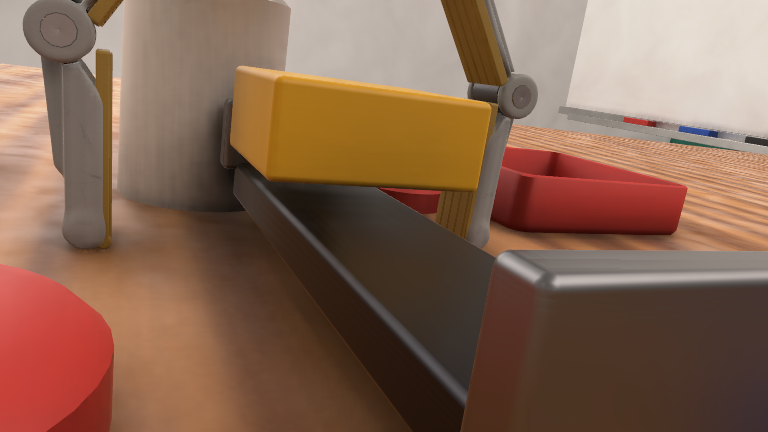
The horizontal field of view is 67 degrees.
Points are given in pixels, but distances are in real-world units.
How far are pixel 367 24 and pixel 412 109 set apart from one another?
3.081 meters

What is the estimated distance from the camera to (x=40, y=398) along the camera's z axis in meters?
0.075

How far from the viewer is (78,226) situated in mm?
170

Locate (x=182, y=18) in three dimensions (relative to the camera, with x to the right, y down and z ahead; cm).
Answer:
(-7.4, -7.2, 21.3)

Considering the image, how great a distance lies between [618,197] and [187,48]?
0.689 ft

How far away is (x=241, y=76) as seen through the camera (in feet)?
0.571

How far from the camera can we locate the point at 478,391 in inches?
2.56

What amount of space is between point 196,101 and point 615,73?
2.727 metres

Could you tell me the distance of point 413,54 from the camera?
3222 mm

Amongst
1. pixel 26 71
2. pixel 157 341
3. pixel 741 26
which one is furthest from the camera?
pixel 741 26

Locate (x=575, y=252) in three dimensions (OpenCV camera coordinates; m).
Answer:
(0.022, 0.004, 0.066)

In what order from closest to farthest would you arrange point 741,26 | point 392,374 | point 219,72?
point 392,374 < point 219,72 < point 741,26

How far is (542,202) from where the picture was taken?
27.1 centimetres

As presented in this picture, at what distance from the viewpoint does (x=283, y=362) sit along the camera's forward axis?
0.125 m

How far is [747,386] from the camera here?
74 millimetres

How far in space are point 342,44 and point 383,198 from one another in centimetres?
299.7

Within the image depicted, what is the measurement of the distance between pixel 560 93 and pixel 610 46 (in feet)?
3.386

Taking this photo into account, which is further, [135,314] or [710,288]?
[135,314]

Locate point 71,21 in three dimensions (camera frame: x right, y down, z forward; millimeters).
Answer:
(-83, -52, 155)

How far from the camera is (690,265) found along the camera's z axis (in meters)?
0.068

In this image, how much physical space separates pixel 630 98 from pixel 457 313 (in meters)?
2.725

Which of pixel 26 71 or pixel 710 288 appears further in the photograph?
pixel 26 71
